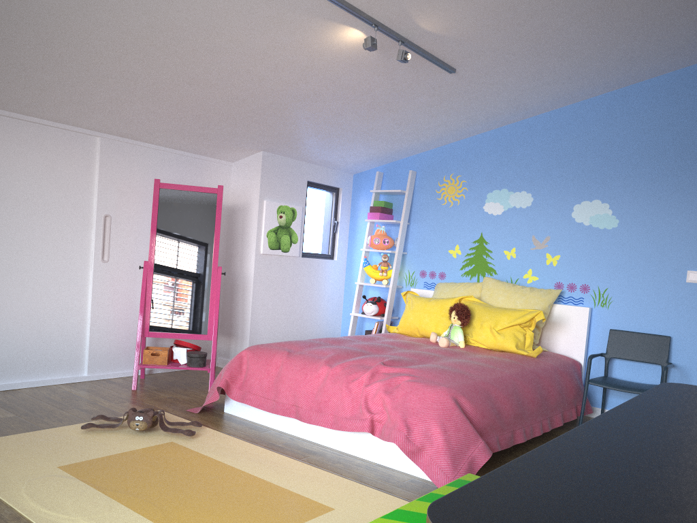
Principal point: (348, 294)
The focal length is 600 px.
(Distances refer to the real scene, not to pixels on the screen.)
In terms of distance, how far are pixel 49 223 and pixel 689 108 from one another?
4.38m

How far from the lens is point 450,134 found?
4.98 m

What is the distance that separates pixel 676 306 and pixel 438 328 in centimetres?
163

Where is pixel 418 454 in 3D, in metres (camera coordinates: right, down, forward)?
(0.32, 0.73, 2.76)

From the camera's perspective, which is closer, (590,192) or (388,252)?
(590,192)

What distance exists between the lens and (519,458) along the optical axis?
860 mm

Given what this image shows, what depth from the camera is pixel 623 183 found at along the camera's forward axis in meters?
4.34

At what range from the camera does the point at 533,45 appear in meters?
3.56

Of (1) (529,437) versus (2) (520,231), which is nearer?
(1) (529,437)

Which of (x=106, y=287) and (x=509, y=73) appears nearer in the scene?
(x=509, y=73)

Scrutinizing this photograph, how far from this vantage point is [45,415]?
3.41 m

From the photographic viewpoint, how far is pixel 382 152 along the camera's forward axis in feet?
17.3

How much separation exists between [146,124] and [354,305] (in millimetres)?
2349

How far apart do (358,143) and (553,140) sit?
1533mm

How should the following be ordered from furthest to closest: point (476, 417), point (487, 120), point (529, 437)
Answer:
point (487, 120), point (529, 437), point (476, 417)

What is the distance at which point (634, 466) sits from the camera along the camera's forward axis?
0.87m

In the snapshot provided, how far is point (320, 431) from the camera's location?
130 inches

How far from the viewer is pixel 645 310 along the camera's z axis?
4245 millimetres

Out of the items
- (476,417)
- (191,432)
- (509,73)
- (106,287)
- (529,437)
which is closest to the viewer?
(476,417)

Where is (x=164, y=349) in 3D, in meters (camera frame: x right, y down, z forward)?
(-1.35, 0.40, 4.40)

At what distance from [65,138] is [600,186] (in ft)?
12.4

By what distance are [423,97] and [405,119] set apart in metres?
0.40

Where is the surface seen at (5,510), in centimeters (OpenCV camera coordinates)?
(-126, 79, 221)
